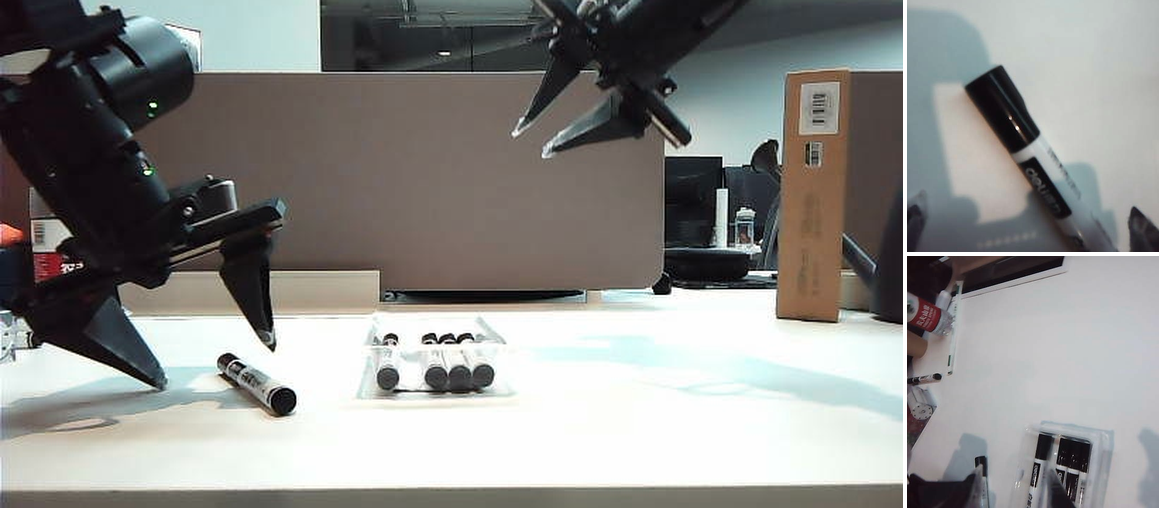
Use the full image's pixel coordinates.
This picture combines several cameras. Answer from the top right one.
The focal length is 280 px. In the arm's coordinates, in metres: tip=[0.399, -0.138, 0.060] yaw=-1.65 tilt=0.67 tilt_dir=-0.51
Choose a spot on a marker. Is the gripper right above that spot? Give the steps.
Marker: at (1026, 161)
Spot straight below the gripper: (1010, 201)
Offset right in the image ≈ 0.003 m
Offset up in the image ≈ 0.017 m
Image right, in the arm's axes = (cos(yaw), sin(yaw)) = (cos(-1.65), sin(-1.65)) = (-0.079, -0.997)
Image up, in the arm's axes = (-sin(yaw), cos(yaw)) = (0.997, -0.079)
Move = offset right × image right + offset up × image up = 0.003 × (-0.079, -0.997) + 0.017 × (0.997, -0.079) = (0.017, -0.004) m
New position = tip + move = (0.399, -0.138) + (0.017, -0.004) = (0.416, -0.142) m
Length of the move = √(0.017² + (-0.004)²) = 0.017 m
Lined up (within 0.02 m)? 0.017 < 0.02, so yes
